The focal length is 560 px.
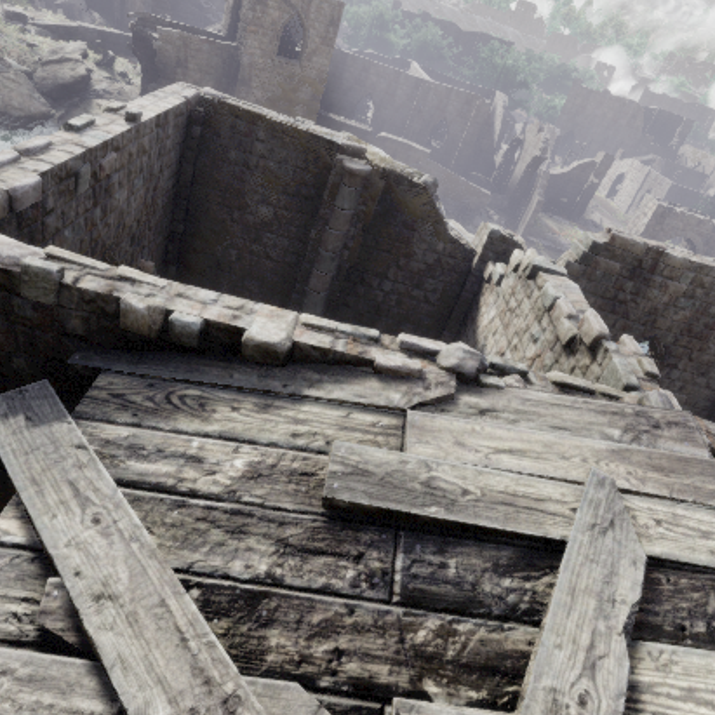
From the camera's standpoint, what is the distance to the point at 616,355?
336 inches

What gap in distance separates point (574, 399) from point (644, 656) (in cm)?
283

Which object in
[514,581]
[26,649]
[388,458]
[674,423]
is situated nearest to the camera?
[26,649]

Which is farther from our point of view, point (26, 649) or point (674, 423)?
point (674, 423)

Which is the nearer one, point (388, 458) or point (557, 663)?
point (557, 663)

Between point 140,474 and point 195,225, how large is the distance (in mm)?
11778

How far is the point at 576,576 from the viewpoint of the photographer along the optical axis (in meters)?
5.00

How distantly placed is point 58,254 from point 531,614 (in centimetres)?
621

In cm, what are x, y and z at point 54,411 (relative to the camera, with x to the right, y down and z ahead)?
(-308, 50, 594)

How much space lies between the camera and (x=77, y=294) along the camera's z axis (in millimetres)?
6326

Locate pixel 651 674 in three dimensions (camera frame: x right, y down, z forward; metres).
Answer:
(2.32, 2.44, 4.62)

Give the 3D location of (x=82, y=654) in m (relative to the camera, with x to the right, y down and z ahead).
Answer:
(-2.00, 2.14, 4.48)

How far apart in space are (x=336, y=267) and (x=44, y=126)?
26.9 meters

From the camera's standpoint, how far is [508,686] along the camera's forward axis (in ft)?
14.8

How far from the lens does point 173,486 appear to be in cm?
552

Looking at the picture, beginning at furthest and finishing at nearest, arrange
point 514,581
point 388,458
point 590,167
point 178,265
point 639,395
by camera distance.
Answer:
point 590,167, point 178,265, point 639,395, point 388,458, point 514,581

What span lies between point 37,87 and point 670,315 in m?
36.2

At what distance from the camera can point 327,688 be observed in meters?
4.43

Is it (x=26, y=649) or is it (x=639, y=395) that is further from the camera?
(x=639, y=395)

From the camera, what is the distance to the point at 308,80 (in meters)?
36.1

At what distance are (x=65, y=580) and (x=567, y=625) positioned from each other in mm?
3972

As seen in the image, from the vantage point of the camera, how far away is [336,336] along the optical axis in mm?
6892

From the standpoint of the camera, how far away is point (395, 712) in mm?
4188
